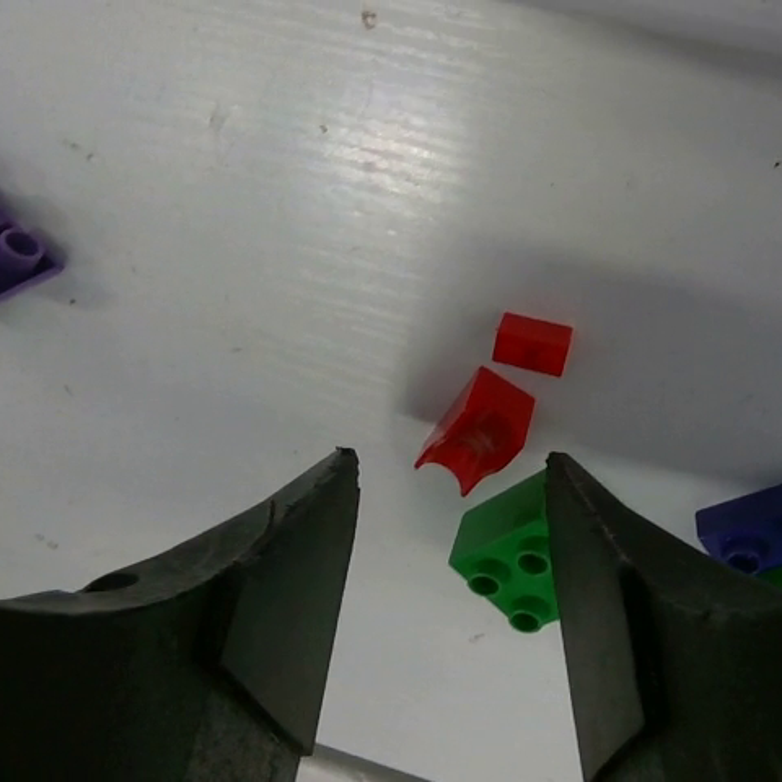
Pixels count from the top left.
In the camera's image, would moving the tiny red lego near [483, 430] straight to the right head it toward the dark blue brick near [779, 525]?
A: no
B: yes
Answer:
B: yes
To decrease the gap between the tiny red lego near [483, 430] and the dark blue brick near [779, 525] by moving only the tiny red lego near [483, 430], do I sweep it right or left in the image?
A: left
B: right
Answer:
B: right
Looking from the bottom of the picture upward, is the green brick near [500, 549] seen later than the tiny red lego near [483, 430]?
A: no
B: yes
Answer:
A: no
